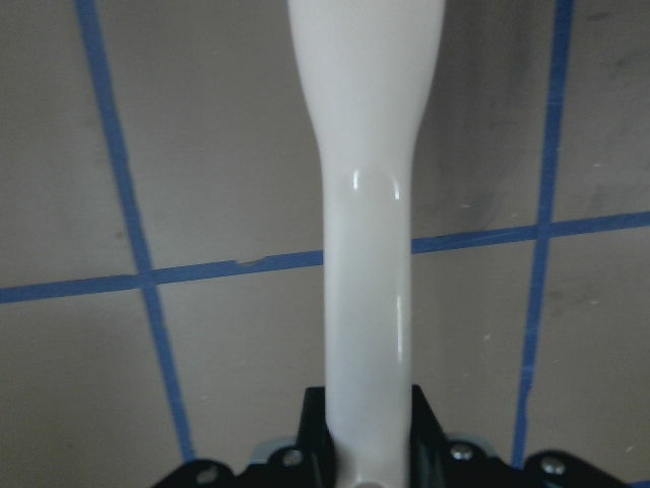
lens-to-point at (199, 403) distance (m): 0.321
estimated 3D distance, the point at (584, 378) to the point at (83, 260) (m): 0.347
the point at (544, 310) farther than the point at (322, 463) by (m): 0.195
